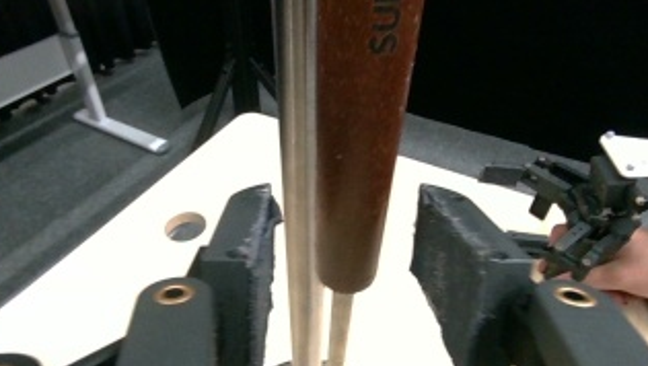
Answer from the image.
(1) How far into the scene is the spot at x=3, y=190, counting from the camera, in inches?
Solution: 62.2 inches
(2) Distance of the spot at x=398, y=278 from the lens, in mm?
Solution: 471 millimetres
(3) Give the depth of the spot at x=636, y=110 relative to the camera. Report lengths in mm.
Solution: 1356 millimetres
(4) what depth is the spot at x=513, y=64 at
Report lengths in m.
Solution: 1.449 metres
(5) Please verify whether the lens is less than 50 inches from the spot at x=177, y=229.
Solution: yes
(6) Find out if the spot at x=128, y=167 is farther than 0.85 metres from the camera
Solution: yes
